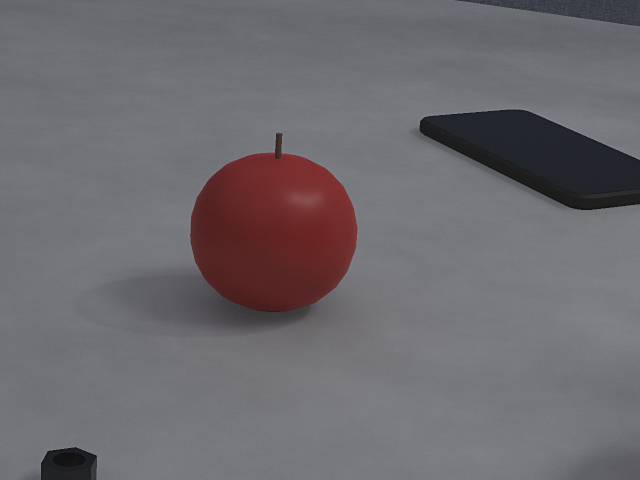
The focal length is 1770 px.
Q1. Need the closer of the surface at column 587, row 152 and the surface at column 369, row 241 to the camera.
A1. The surface at column 369, row 241.

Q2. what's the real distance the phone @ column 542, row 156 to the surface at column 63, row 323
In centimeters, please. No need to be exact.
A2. About 33 cm.

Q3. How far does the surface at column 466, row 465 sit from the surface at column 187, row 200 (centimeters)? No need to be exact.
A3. About 30 cm.

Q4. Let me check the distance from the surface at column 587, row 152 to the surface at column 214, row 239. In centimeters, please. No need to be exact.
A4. About 32 cm.

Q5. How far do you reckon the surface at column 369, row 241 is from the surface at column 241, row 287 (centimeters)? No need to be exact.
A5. About 13 cm.

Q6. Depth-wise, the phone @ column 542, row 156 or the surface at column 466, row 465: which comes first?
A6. The surface at column 466, row 465.

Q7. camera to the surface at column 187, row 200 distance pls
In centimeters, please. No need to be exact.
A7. About 86 cm.

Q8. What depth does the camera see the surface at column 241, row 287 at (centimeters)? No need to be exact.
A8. About 70 cm.

